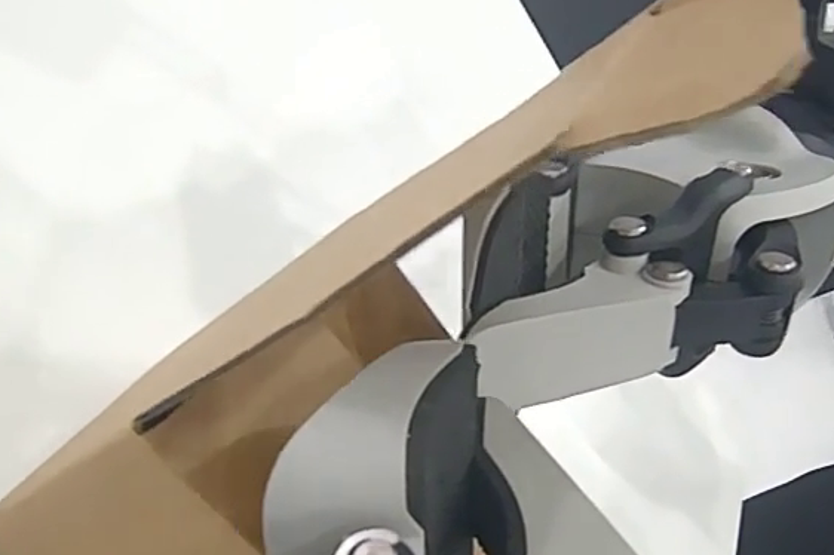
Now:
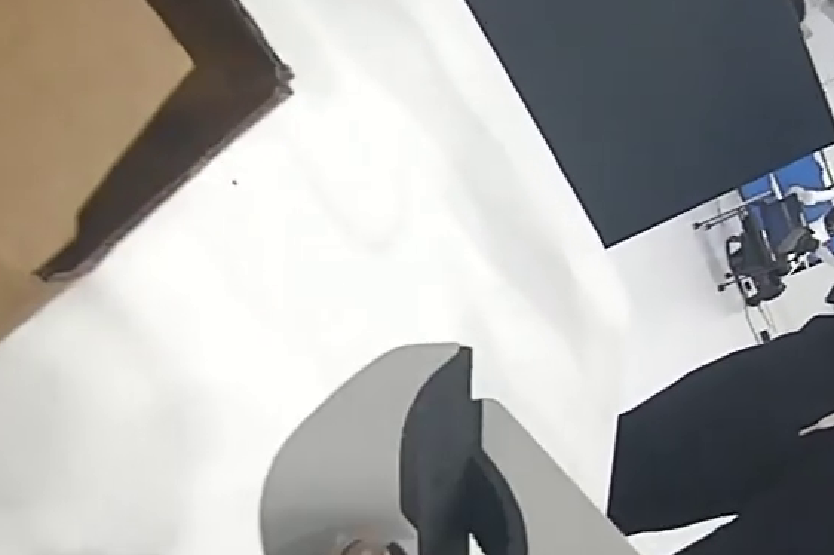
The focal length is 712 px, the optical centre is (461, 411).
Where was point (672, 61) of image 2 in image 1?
hidden
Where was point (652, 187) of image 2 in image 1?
hidden
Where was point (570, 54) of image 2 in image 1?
hidden
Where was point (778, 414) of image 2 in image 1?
out of view
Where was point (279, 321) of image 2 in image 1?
hidden
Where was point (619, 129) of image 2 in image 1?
hidden
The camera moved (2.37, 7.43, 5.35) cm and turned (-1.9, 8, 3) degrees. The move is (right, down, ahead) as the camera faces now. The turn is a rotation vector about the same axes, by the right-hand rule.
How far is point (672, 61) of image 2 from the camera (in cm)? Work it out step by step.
In image 1: hidden, so can't triangulate
Depth by eye ~ 96.8 cm
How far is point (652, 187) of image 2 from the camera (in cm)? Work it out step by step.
In image 1: hidden, so can't triangulate
Depth by eye ~ 108.3 cm
